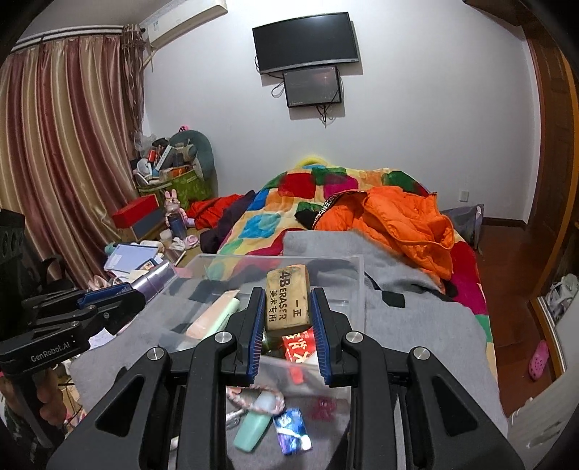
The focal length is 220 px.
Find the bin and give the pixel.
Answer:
(356, 286)

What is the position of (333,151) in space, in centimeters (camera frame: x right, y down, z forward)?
(37.4, -68.6, 160.5)

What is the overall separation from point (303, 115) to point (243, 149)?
58.8cm

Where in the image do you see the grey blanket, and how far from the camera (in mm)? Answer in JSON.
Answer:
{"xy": [416, 325], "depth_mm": 231}

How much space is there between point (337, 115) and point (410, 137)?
57.9 centimetres

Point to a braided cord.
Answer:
(253, 398)

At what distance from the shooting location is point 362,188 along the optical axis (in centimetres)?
81.4

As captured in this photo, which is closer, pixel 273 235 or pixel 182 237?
pixel 273 235

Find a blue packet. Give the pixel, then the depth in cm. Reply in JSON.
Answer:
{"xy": [291, 430], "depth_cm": 15.1}

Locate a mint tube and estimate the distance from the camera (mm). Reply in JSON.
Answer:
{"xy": [253, 427], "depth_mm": 153}

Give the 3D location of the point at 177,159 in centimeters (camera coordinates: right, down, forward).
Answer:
(-93.0, -69.7, 168.8)

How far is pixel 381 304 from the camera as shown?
281mm

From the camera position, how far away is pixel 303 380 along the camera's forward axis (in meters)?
0.169

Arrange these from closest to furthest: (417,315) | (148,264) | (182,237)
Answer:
1. (417,315)
2. (148,264)
3. (182,237)

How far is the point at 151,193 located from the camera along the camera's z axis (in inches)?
63.55

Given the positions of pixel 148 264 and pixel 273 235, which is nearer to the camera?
pixel 273 235

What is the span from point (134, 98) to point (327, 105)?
5.938 feet

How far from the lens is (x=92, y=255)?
4.431ft

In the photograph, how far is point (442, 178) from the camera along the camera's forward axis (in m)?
1.431

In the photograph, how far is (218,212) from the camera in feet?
4.076

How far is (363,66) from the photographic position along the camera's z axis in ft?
3.813

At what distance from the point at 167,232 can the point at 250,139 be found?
3.488 feet
